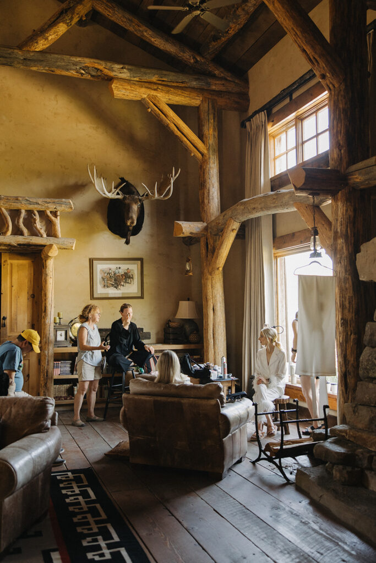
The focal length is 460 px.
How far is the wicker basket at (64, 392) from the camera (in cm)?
752.7
